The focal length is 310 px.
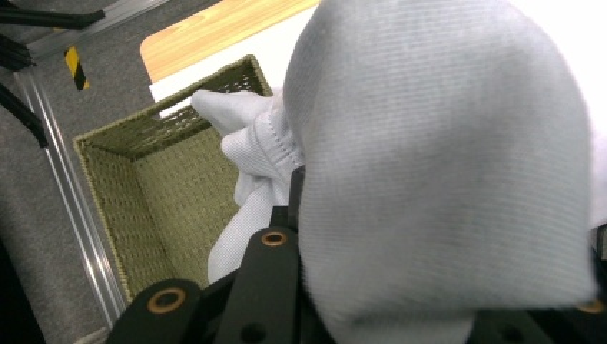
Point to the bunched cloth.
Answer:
(444, 165)

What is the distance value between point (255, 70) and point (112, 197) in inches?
9.93

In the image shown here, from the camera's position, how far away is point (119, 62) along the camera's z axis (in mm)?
1194

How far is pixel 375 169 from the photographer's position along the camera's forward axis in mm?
65

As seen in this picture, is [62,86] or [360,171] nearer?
[360,171]

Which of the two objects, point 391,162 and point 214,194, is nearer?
point 391,162

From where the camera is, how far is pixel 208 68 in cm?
51.6

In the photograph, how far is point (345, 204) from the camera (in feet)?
0.226

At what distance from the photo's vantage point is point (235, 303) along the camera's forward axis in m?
0.061

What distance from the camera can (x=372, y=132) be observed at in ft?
0.214

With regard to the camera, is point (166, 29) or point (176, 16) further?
point (176, 16)

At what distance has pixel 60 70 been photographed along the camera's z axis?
3.959 feet

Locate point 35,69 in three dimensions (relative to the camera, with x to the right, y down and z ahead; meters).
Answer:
(-1.053, -0.402, 1.208)

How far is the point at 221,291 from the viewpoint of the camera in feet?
0.244

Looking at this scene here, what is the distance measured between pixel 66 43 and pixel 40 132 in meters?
0.367

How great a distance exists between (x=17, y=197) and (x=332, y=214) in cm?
154.7

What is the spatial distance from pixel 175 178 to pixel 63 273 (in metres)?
0.999

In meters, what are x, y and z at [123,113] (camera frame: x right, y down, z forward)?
(-0.683, -0.221, 1.173)
